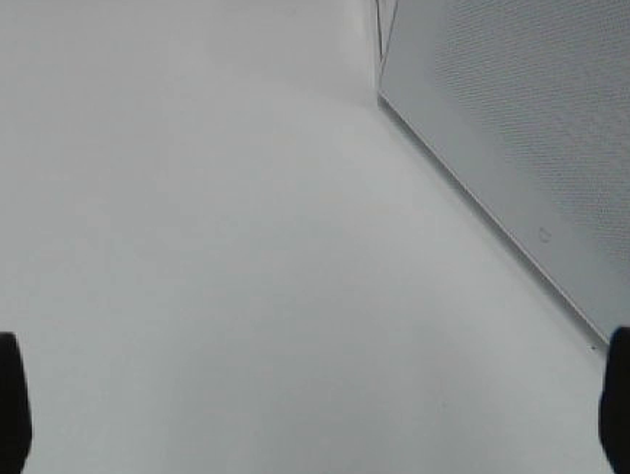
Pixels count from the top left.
Point [142, 48] is farther from the camera than point [590, 281] by 12.0 centimeters.
Relative to the camera, point [55, 340] sits at a depth of 35.0 centimeters.
From the viewpoint of this photo, point [606, 181] is 34.3 centimeters away.
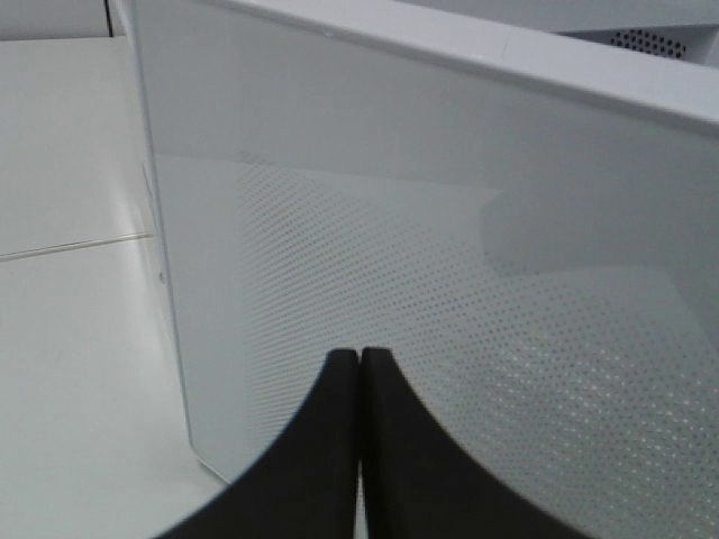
Point [198, 491] is farther from the camera than point [205, 523] by 23.3 centimeters.
Relative to the camera, point [71, 112] sits at a depth of 66.2 centimeters.
From the viewpoint of this photo, point [30, 450] is 30.1 centimeters away.
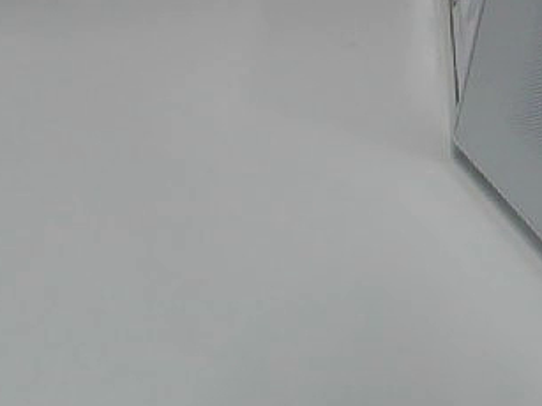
Relative to the camera, point [161, 52] sits at a depth of 60.4 centimeters.
From the viewpoint of this photo, point [83, 170] is 51.7 centimeters away.
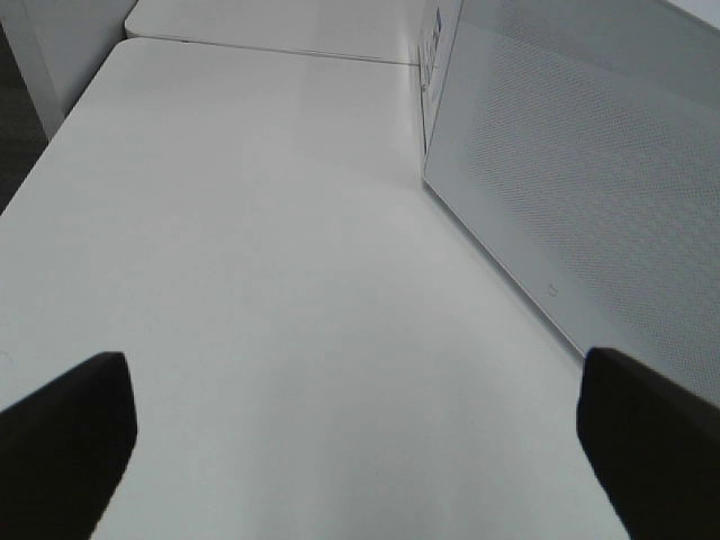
Relative to the camera, point [173, 377] sits at a depth of 37.6 centimeters.
From the viewpoint of this photo, point [316, 413] is 36.5 centimeters away.
